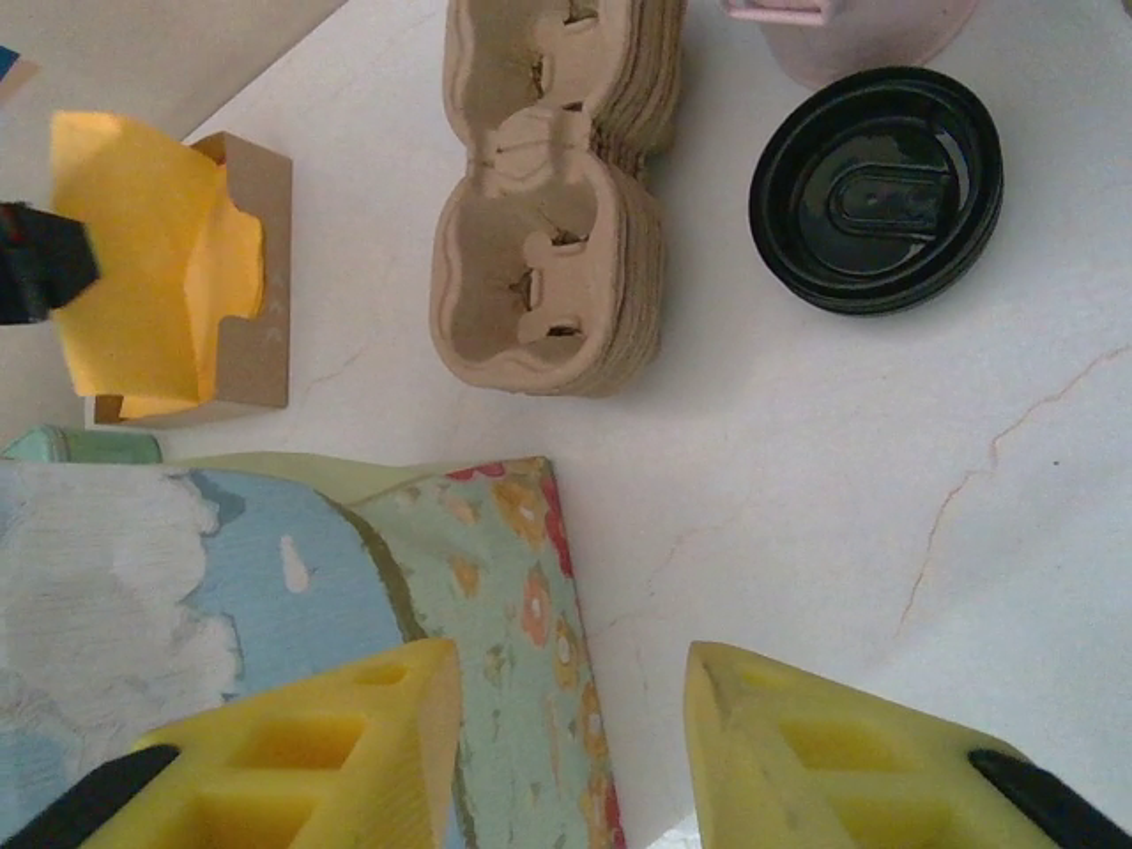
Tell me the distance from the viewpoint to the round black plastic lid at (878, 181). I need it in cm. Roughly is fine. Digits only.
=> 28
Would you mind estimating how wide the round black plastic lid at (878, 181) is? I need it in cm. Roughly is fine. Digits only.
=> 9
